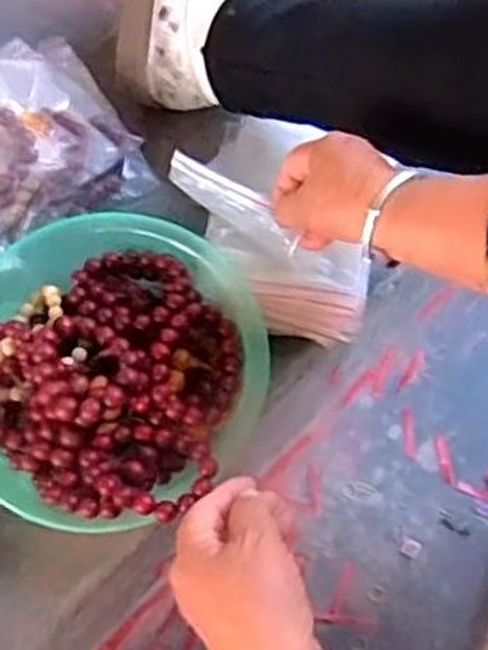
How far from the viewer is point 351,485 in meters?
0.828

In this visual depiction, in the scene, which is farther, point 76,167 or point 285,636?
point 76,167

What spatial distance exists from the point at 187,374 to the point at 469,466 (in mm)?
348

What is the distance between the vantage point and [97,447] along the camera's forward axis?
1.938ft

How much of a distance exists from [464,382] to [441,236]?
0.426m

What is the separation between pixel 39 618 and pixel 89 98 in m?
0.435

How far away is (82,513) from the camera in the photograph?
57.0 cm

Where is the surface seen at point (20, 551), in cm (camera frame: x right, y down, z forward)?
(-17.0, 17.2, 63.0)

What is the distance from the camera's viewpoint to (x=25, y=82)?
2.328 ft

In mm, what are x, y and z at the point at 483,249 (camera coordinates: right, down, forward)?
(131, -41, 449)

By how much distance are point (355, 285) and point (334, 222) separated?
0.586ft

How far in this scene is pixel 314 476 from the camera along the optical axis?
2.722 feet

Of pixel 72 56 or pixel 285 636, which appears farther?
pixel 72 56

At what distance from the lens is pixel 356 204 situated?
1.617 feet

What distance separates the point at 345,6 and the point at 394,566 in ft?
1.674

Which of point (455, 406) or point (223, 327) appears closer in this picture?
point (223, 327)

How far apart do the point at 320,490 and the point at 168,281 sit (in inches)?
11.52

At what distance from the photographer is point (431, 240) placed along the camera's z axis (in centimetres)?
46.8

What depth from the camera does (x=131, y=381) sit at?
588mm

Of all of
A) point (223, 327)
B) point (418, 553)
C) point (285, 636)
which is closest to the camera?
point (285, 636)

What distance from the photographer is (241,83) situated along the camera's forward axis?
26.49 inches

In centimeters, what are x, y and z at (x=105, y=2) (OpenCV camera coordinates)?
(-13.2, -31.0, 81.0)

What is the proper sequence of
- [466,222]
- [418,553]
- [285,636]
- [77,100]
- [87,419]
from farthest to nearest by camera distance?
[418,553] > [77,100] > [87,419] > [466,222] > [285,636]
